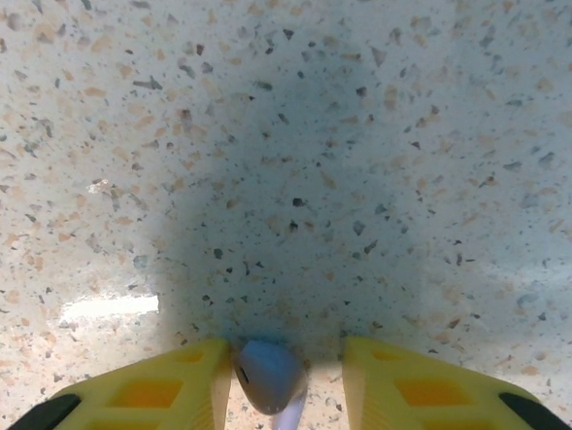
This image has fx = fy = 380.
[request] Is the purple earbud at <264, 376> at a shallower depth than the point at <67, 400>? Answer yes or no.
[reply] no
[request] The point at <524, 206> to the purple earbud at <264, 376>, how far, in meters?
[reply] 0.067 m
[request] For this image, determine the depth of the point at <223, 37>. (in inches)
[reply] 2.8 in
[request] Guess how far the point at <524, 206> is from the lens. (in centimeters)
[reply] 8.1 cm
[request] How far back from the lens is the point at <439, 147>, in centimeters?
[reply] 7.7 cm
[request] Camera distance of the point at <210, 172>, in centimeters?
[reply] 7.9 cm
